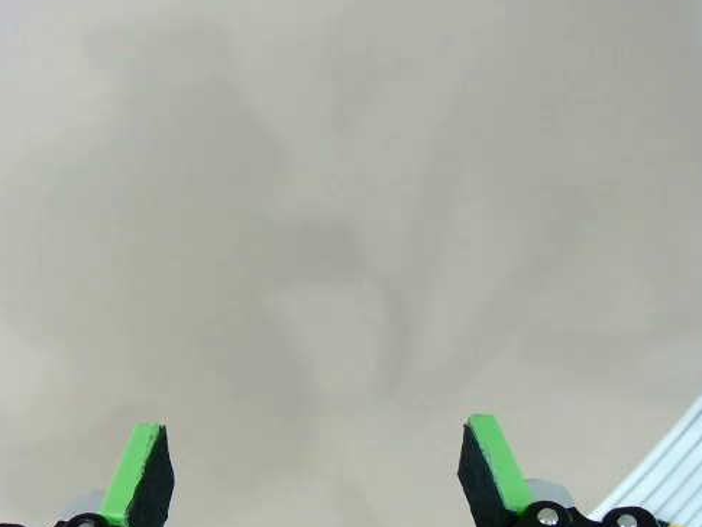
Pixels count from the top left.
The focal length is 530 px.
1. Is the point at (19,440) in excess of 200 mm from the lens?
yes
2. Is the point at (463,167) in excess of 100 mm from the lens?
yes
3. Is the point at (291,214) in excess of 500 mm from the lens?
no
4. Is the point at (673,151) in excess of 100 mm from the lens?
yes
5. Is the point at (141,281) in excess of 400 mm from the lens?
no
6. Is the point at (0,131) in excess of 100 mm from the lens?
yes
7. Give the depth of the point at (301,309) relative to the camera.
273 mm
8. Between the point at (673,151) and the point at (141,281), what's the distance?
347 mm
